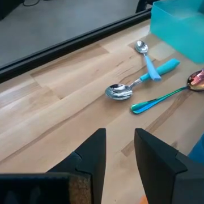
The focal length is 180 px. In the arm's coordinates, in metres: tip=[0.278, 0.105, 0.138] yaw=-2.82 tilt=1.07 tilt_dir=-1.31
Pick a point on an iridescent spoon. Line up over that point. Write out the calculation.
Iridescent spoon: at (202, 80)
Where the gripper would land: (99, 200)
Gap right in the image ≈ 0.189 m
Gap up in the image ≈ 0.204 m
Image right, in the arm's axes = (cos(yaw), sin(yaw)) = (cos(-2.82), sin(-2.82)) = (-0.949, -0.316)
Image up, in the arm's axes = (-sin(yaw), cos(yaw)) = (0.316, -0.949)
Move = gap right × image right + gap up × image up = 0.189 × (-0.949, -0.316) + 0.204 × (0.316, -0.949) = (-0.115, -0.253) m
Goal = tip + move = (0.278, 0.105) + (-0.115, -0.253) = (0.163, -0.148) m
Length of the move = √((-0.115)² + (-0.253)²) = 0.278 m
Already lined up (within 0.02 m)? 0.278 ≥ 0.02, so no
